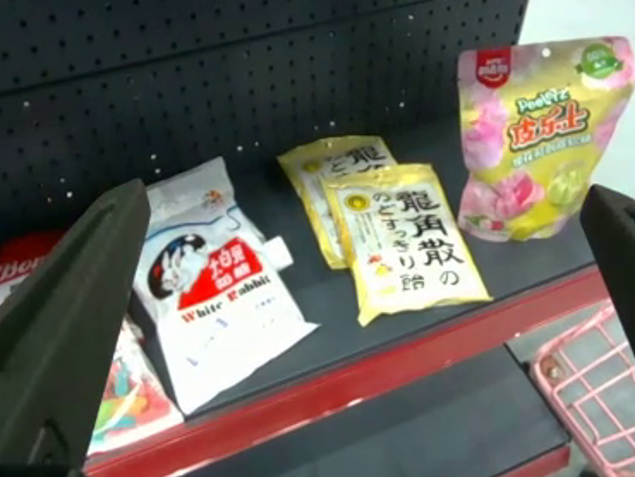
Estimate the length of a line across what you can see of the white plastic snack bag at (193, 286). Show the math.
Physical span ≈ 11.9 cm
Opposite edges: (149, 311), (263, 248)
Span in pixels = sqrt((263 - 149)^2 + (311 - 248)^2) = 130 px
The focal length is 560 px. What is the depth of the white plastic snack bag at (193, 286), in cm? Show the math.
Distance from the camera = focal length * physical span / span in pixels = 560 * 11.9 / 130 = 51.3 cm
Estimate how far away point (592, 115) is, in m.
0.532
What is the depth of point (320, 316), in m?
0.536
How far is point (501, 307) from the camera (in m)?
0.553
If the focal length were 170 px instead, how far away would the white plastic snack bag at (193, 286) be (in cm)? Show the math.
Distance from the camera = focal length * physical span / span in pixels = 170 * 11.9 / 130 = 15.6 cm
